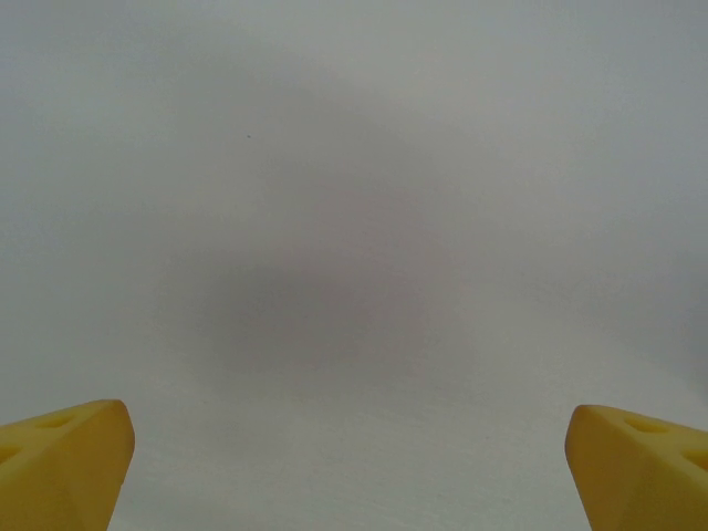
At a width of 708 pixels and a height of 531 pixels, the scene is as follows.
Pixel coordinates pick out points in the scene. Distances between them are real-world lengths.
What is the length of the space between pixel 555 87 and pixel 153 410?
0.932 ft

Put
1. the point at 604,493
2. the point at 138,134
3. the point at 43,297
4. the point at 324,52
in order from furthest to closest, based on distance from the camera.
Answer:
the point at 324,52 > the point at 138,134 > the point at 43,297 > the point at 604,493

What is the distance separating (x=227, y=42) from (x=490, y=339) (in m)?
0.21

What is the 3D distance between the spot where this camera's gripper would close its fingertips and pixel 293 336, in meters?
0.11

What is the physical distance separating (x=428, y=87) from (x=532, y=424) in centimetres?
18.8

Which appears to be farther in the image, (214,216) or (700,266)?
(700,266)

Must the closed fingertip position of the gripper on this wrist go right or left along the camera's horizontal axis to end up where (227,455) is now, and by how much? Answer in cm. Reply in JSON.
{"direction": "left", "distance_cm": 5.2}

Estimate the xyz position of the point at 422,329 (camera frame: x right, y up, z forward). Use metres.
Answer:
(0.034, -0.030, 0.208)

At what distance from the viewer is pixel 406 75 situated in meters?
0.25

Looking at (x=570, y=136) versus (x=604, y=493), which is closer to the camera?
(x=604, y=493)

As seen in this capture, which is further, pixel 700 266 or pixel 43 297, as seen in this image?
pixel 700 266

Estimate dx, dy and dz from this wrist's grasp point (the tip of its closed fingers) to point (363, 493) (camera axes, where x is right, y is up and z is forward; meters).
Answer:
(0.004, -0.062, 0.090)

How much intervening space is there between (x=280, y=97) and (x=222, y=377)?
5.71 inches

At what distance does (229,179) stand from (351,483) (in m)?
0.15

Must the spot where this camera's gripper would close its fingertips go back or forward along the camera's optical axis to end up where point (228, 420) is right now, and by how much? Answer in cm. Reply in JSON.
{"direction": "forward", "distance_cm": 8.8}

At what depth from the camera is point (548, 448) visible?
0.20 meters

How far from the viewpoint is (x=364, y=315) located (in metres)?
0.20

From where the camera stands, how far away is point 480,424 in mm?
200

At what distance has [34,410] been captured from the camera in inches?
6.67

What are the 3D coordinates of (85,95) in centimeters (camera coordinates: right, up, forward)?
(-12.9, 8.3, 21.0)

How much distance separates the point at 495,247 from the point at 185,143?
166 millimetres

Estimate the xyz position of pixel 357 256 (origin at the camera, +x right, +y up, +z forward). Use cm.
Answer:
(0.4, 0.5, 21.2)

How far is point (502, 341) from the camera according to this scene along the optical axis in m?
0.21

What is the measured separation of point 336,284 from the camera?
206mm

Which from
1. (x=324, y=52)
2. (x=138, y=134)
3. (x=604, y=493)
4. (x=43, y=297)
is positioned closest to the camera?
(x=604, y=493)

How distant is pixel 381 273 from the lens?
0.695 ft

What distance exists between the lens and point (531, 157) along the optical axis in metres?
0.25
